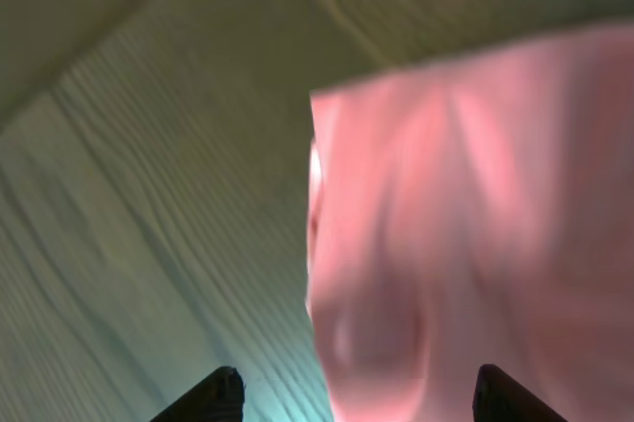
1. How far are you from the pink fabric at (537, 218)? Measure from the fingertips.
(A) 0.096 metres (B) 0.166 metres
B
